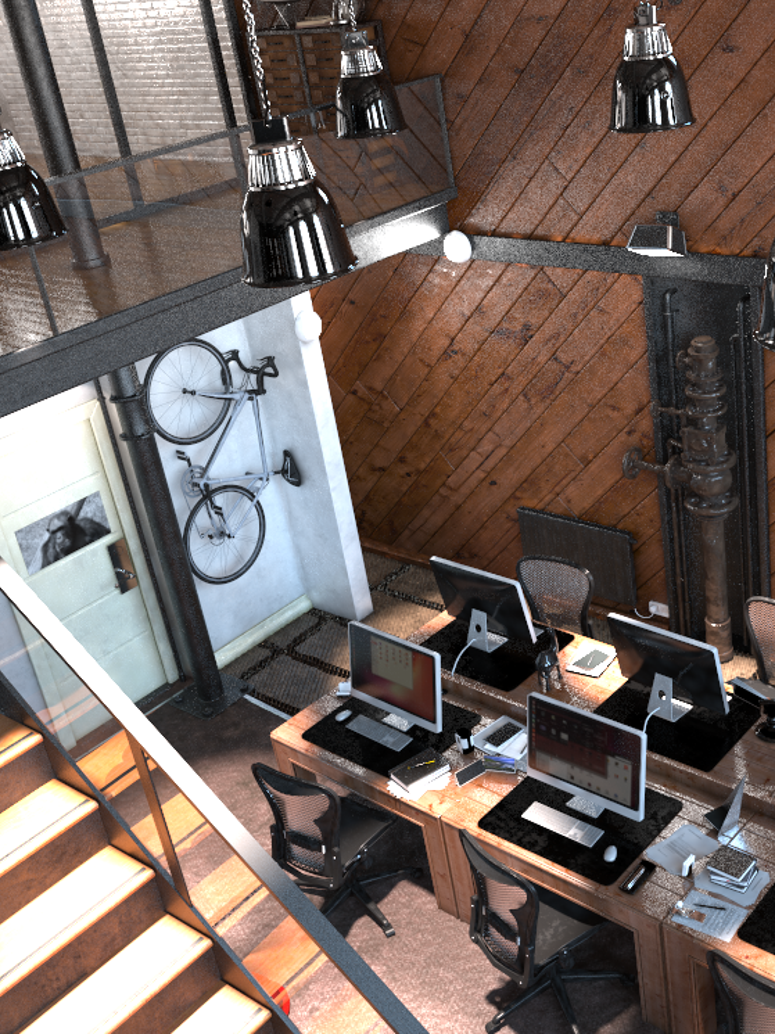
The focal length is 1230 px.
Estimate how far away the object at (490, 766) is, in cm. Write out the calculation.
Edge pixels: (455, 775), (517, 761)
Real span ≈ 34.2 cm
Span in pixels = √((517 - 455)² + (775 - 761)²) = 64 px
Depth = focal length · real span / span in pixels = 1230 · 34.2 / 64 = 657.3 cm
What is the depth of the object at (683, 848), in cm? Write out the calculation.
Edge pixels: (644, 854), (718, 844)
Real span ≈ 36.3 cm
Span in pixels = √((718 - 644)² + (854 - 844)²) = 75 px
Depth = focal length · real span / span in pixels = 1230 · 36.3 / 75 = 595.3 cm
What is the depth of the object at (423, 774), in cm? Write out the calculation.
Edge pixels: (391, 794), (447, 759)
Real span ≈ 35.7 cm
Span in pixels = √((447 - 391)² + (794 - 759)²) = 66 px
Depth = focal length · real span / span in pixels = 1230 · 35.7 / 66 = 665.3 cm
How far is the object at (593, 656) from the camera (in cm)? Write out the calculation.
Edge pixels: (564, 649), (615, 649)
Real span ≈ 31.1 cm
Span in pixels = 615 - 564 = 51 px
Depth = focal length · real span / span in pixels = 1230 · 31.1 / 51 = 750.1 cm
